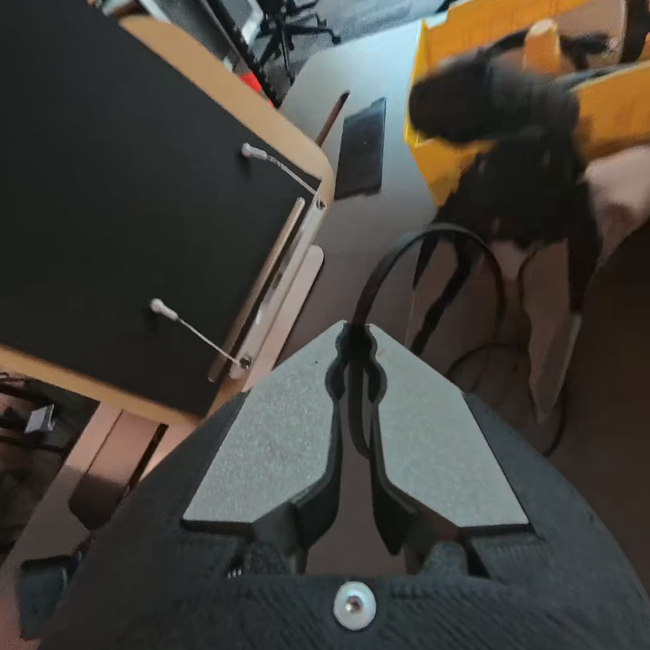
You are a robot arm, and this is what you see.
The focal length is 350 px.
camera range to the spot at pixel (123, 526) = 6.4 centimetres
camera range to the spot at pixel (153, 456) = 47.6 centimetres
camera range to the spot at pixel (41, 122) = 32.7 centimetres
